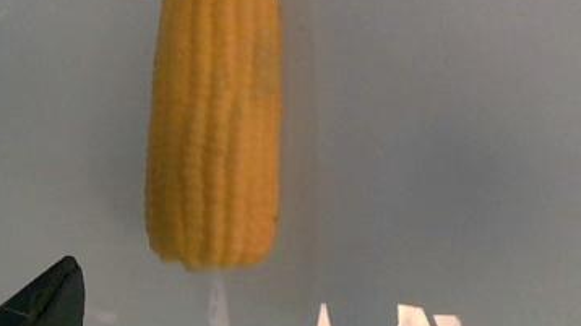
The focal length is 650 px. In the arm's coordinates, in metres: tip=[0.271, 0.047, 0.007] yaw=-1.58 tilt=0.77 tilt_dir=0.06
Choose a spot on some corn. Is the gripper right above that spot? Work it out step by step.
Corn: pixel (216, 68)
Spot straight below the gripper: (339, 293)
Gap right in the picture: about -0.044 m
Gap up in the picture: about 0.077 m
Picture right, in the arm's axes = (cos(yaw), sin(yaw)) = (cos(-1.58), sin(-1.58)) = (-0.009, -1.000)
Picture up, in the arm's axes = (-sin(yaw), cos(yaw)) = (1.000, -0.009)
Move = gap right * picture right + gap up * picture up = -0.044 * (-0.009, -1.000) + 0.077 * (1.000, -0.009) = (0.077, 0.043) m
New position = tip + move = (0.271, 0.047) + (0.077, 0.043) = (0.348, 0.090) m
Length of the move = sqrt(0.077^2 + 0.043^2) = 0.088 m
Lined up (within 0.02 m)? 0.088 >= 0.02, so no
